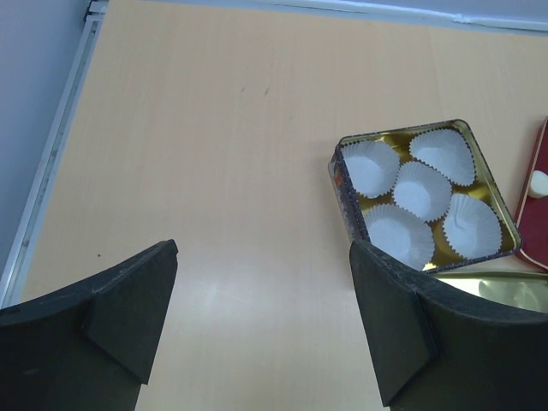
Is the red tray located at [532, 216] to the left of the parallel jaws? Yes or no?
No
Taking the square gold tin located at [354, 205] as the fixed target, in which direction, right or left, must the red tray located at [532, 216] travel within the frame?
left
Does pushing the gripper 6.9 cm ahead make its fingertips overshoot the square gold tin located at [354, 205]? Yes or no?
No
